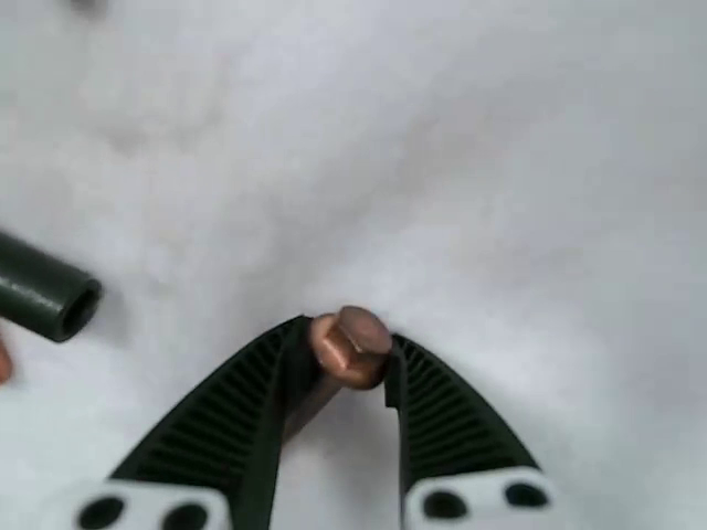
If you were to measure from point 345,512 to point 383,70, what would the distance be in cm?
11.4

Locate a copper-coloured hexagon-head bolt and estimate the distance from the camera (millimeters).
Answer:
(351, 343), 110 millimeters

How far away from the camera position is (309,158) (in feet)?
0.34

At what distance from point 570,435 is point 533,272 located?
1.67 inches

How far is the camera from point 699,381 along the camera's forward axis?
10.7cm

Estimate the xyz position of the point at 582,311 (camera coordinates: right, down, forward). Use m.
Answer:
(0.048, 0.010, 0.106)

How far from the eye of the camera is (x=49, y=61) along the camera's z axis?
0.11m

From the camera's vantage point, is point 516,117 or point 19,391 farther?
point 19,391

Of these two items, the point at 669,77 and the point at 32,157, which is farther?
the point at 32,157

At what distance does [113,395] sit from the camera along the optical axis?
0.14 meters

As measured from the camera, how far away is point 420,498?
7.5 cm

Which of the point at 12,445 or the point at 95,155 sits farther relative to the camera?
the point at 12,445

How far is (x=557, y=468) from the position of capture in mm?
121

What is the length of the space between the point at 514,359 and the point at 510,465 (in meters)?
0.03

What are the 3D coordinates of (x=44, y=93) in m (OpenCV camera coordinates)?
(-0.067, -0.037, 0.109)

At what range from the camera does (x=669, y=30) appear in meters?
0.09

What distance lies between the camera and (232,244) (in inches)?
4.48

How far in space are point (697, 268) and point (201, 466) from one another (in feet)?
0.33
